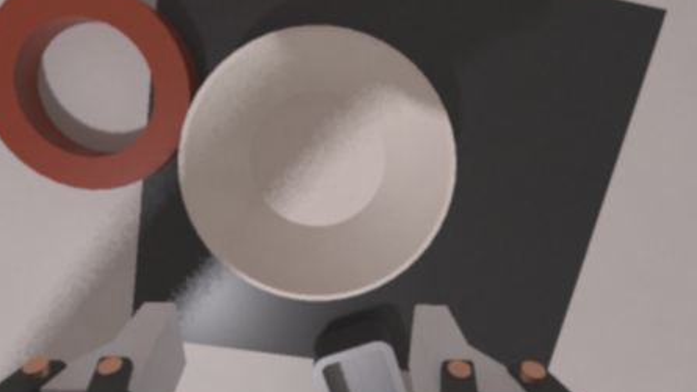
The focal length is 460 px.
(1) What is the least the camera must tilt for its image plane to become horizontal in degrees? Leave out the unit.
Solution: 14
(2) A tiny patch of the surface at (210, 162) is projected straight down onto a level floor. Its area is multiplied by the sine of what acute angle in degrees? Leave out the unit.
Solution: 33
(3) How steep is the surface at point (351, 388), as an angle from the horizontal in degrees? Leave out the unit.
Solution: 0
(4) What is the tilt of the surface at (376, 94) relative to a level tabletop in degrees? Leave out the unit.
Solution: 56
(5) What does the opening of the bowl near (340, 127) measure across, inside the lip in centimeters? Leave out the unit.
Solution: 15
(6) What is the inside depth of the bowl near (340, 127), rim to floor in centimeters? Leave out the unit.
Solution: 5
